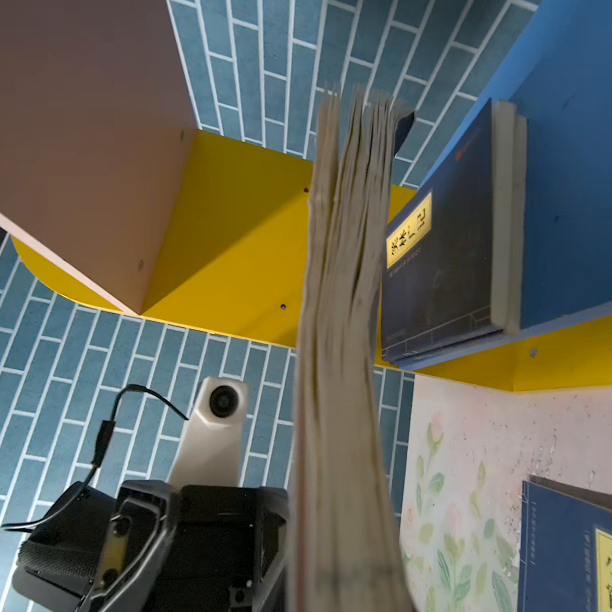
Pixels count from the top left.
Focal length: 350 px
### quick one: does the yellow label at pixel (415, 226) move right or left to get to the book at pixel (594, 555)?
Right.

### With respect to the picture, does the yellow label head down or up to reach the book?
Down.

